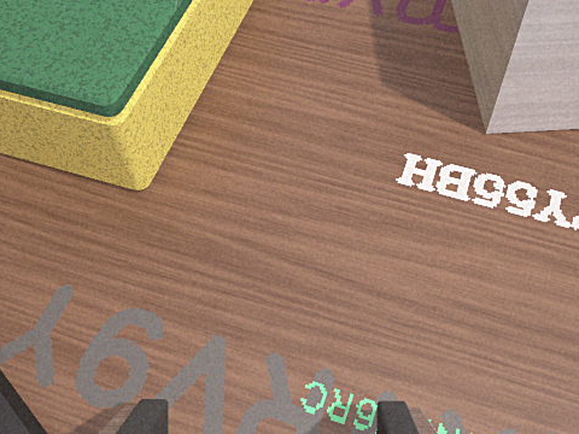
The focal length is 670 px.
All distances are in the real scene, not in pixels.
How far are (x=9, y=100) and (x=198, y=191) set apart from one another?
5.3 centimetres

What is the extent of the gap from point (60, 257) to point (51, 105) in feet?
0.130

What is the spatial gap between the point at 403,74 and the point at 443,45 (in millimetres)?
19

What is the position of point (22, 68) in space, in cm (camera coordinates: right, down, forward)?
(-6.4, -3.6, 16.3)

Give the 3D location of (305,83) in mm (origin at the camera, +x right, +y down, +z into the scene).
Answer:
(5, -41, 208)

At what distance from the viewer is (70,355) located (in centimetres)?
16.3

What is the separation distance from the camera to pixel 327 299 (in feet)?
0.550

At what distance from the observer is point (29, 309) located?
17.0cm

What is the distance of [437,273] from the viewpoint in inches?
6.71

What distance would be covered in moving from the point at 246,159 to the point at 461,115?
0.065m

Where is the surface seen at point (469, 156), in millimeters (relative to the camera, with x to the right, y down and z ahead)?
(52, -17, 190)

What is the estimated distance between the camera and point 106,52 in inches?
6.50

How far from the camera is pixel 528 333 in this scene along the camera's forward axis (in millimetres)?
161

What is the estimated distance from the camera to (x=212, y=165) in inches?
7.55

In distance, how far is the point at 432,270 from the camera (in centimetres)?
17.1

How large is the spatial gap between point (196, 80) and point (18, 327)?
8.4cm

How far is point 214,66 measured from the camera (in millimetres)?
209
